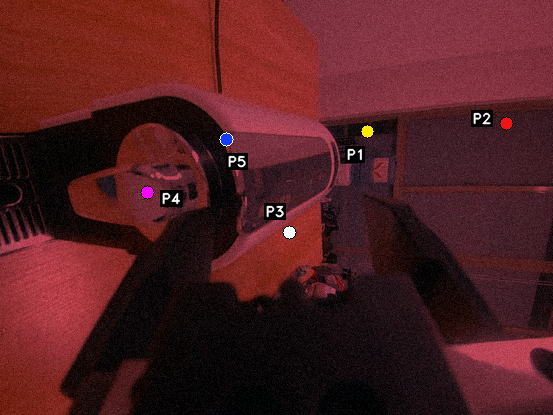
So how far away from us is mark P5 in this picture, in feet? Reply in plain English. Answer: The estimated depth of mark P5 from the camera is 0.4 ft.
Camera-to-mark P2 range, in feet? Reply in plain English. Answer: Mark P2 sits 5.8 ft from the camera.
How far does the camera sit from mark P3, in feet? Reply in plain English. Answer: The range from the camera to mark P3 is 2.5 ft.
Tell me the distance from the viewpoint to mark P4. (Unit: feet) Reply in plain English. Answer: Measured from the camera, mark P4 is 0.4 ft away.
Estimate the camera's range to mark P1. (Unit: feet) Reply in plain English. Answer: Judging by eye, mark P1 is 6.8 ft from the camera.
